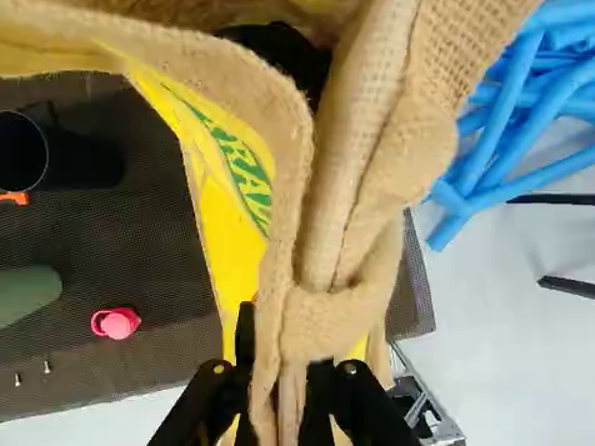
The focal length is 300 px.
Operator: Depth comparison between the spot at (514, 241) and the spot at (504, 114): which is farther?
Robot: The spot at (514, 241)
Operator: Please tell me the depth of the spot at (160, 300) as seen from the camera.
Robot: 19.4 in
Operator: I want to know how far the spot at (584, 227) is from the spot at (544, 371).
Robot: 22.9 in
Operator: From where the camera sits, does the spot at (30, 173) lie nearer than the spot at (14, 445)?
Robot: Yes
